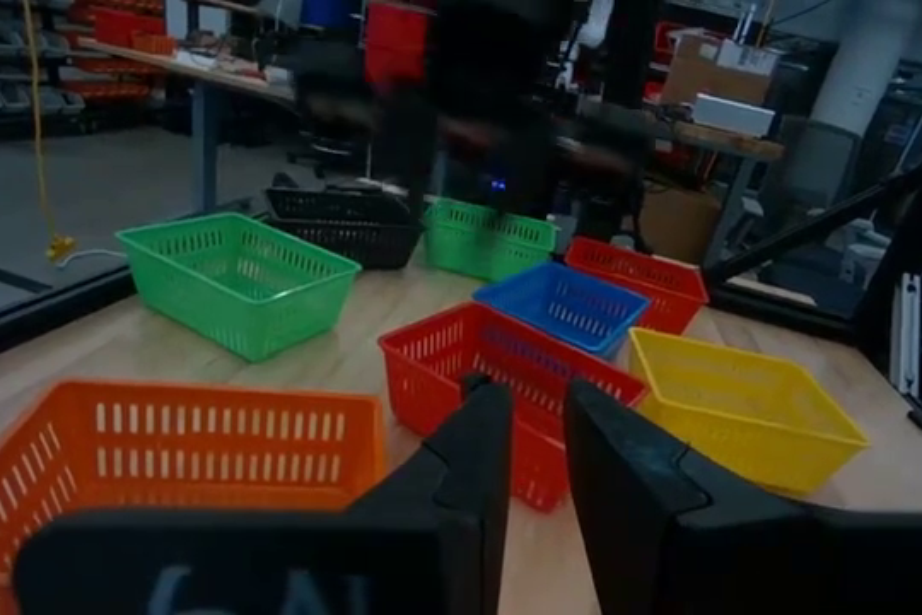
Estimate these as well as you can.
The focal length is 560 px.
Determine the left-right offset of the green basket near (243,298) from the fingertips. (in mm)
Taken left-right from the claw, the green basket near (243,298) is located 188 millimeters to the left.

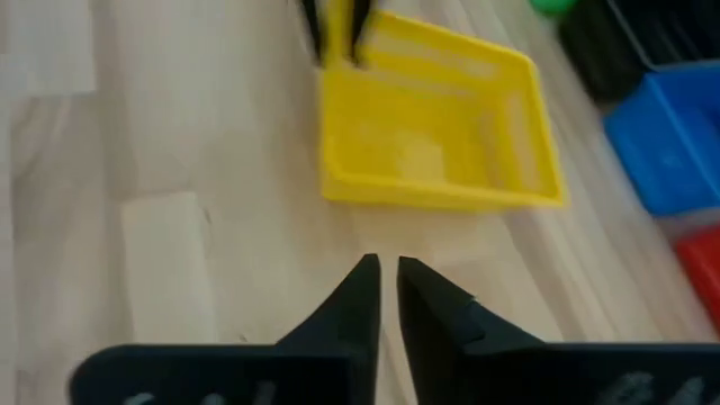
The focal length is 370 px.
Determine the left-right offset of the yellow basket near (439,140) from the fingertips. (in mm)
Taken left-right from the claw, the yellow basket near (439,140) is located 51 millimeters to the right.

